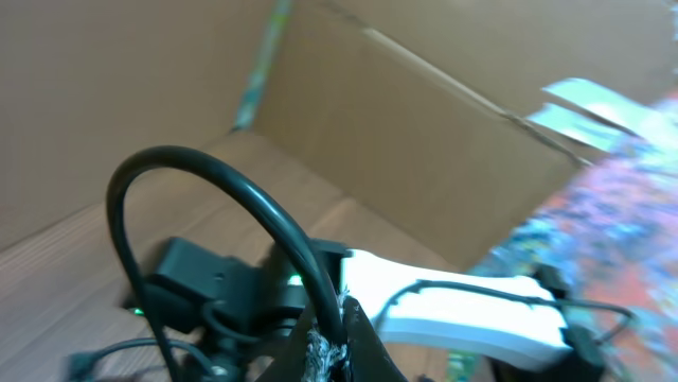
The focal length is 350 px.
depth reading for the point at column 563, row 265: 37 inches
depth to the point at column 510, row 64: 30 inches
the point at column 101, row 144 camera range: 24 inches
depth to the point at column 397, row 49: 33 inches
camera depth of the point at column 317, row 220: 37 inches
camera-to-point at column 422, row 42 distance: 32 inches
